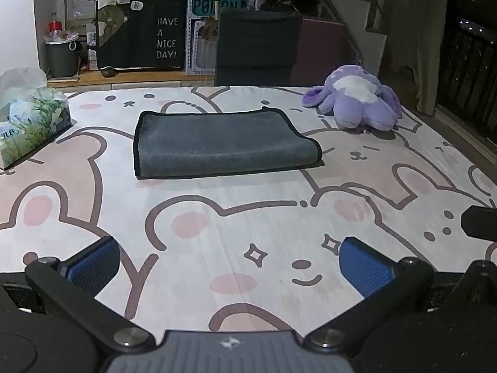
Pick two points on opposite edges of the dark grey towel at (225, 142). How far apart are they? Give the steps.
True span ≈ 30.4 cm
Edges: (134, 145), (314, 140)
Span in the image = √((314 - 134)² + (145 - 140)²) = 180 px
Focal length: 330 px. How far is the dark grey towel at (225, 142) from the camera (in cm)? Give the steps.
Depth = focal length · true span / span in the image = 330 · 30.4 / 180 = 55.7 cm
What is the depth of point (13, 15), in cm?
169.8
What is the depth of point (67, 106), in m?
0.575
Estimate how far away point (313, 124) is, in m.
0.687
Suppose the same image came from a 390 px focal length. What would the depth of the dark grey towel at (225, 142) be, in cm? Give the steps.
Depth = focal length · true span / span in the image = 390 · 30.4 / 180 = 65.9 cm
